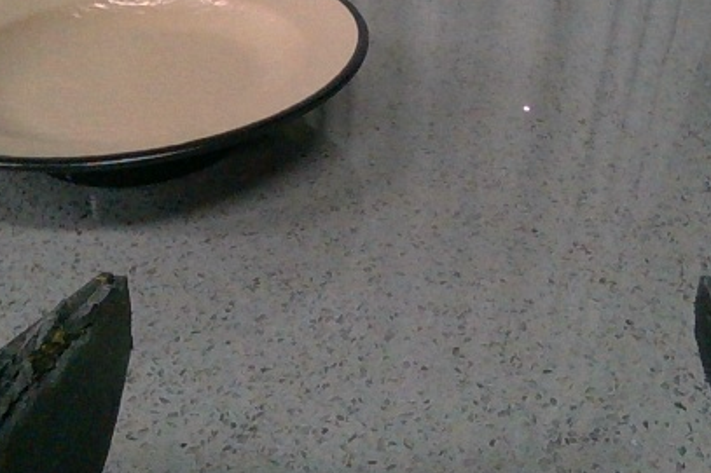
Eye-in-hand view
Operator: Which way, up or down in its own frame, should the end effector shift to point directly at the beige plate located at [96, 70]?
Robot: The gripper should go down.
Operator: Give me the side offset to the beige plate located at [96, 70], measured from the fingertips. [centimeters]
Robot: Looks like 13.4 cm left.
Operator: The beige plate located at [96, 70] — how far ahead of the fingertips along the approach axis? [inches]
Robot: Around 9.8 in forward.
